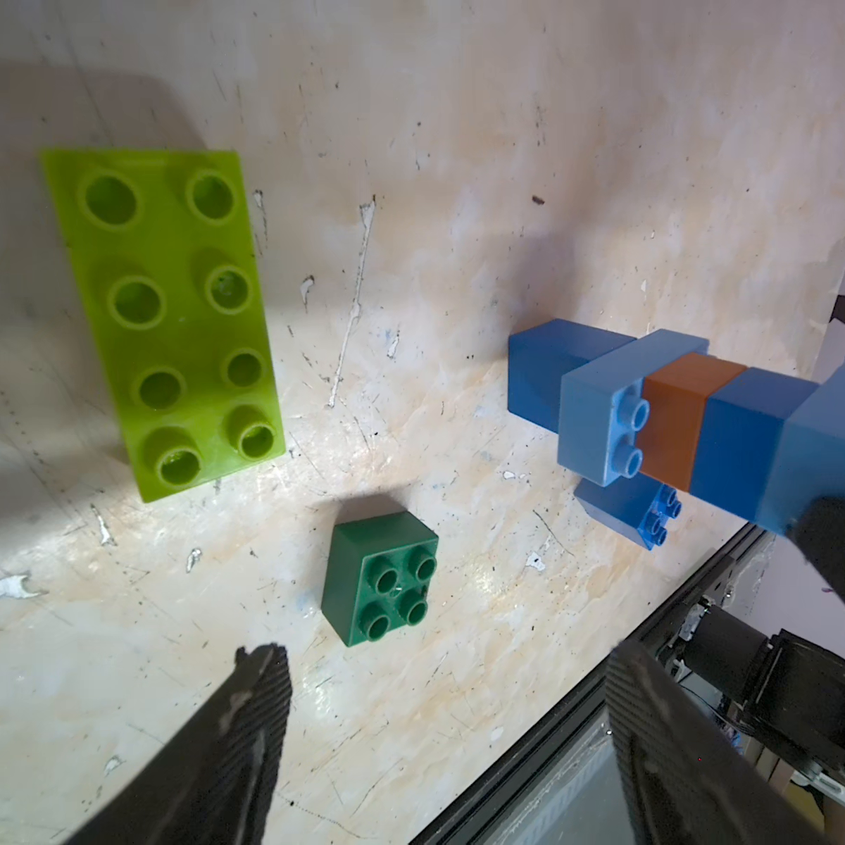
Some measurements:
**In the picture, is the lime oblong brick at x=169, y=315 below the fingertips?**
No

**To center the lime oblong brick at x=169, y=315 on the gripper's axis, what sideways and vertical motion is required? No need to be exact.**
5 cm left, 6 cm up

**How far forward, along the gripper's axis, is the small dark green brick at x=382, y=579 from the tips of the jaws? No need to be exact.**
Approximately 5 cm

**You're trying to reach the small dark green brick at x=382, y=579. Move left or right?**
Left

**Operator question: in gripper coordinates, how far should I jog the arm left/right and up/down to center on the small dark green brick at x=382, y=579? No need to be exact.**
2 cm left, 3 cm down

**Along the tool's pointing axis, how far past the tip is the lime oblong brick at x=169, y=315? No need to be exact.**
Approximately 3 cm

